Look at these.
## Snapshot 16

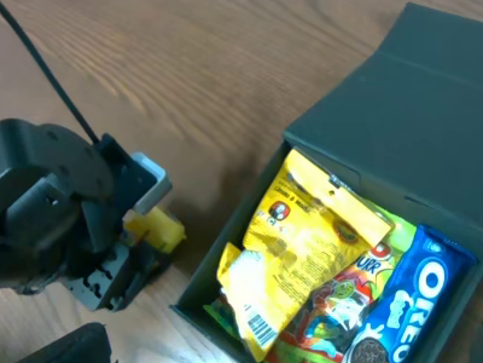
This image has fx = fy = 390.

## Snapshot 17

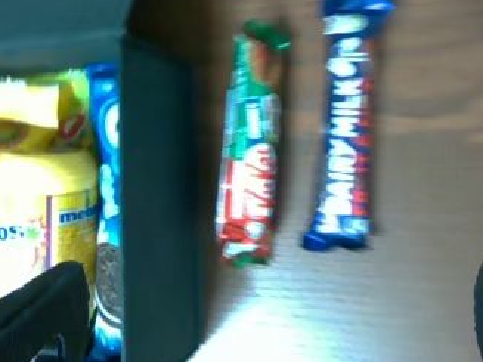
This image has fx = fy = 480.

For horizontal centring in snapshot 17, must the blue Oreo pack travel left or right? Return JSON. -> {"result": "right"}
